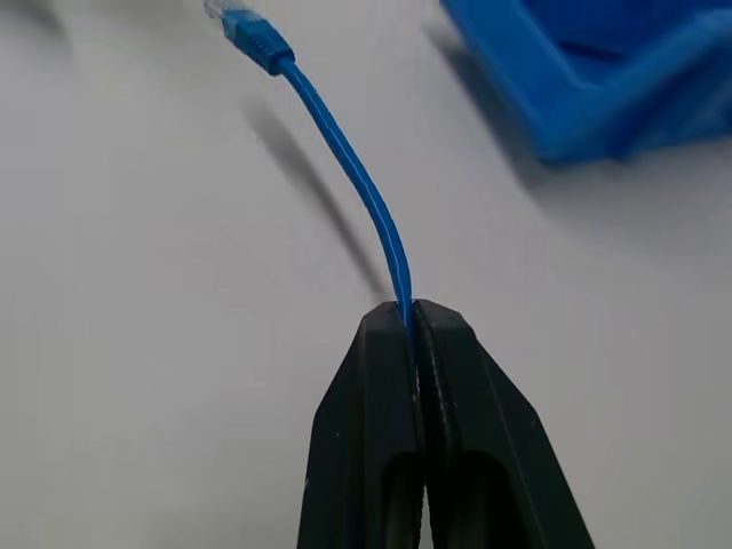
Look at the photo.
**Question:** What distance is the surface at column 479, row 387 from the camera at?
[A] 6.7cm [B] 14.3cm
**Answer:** [A] 6.7cm

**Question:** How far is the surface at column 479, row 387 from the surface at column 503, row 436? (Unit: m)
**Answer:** 0.008m

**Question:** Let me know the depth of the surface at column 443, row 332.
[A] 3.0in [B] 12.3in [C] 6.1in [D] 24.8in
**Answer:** [A] 3.0in

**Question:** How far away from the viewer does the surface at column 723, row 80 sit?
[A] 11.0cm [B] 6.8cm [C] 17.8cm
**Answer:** [C] 17.8cm

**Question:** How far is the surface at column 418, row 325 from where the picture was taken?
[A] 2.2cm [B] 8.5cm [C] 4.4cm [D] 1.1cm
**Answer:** [B] 8.5cm

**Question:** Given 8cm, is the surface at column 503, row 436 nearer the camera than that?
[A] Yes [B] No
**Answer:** [A] Yes

